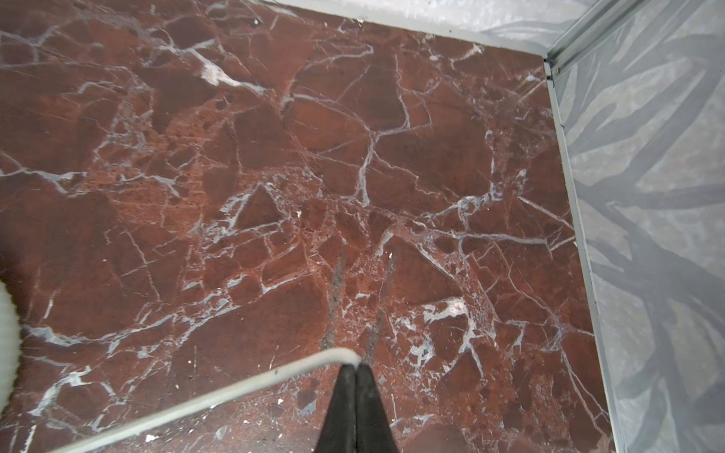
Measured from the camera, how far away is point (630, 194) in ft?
1.15

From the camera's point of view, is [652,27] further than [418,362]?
Yes

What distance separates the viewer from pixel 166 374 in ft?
0.68

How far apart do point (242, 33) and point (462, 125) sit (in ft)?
0.91

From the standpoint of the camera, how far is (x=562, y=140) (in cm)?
37.0

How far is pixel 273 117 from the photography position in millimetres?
275

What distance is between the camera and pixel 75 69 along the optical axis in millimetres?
237

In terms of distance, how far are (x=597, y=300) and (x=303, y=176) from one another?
42.6 cm

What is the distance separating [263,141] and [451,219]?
22.0 cm

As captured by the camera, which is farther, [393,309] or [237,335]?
[393,309]

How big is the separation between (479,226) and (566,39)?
1.078 ft

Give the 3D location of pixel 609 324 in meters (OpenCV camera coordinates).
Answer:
(0.327, 0.121, 0.360)

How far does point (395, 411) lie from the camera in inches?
9.64

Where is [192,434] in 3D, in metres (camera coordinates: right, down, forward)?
(-0.137, 0.157, 0.203)

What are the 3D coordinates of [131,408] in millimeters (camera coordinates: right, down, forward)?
(-183, 134, 197)

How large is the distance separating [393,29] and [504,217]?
263 millimetres

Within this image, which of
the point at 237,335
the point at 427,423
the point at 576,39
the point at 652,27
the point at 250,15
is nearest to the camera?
the point at 237,335

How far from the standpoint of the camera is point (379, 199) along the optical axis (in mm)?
285

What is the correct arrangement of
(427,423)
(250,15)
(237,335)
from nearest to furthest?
(237,335) < (427,423) < (250,15)

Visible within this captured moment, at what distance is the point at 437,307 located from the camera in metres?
0.28

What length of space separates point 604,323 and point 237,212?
48.0 cm

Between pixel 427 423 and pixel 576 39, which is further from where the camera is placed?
pixel 576 39

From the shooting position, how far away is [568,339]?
12.04 inches
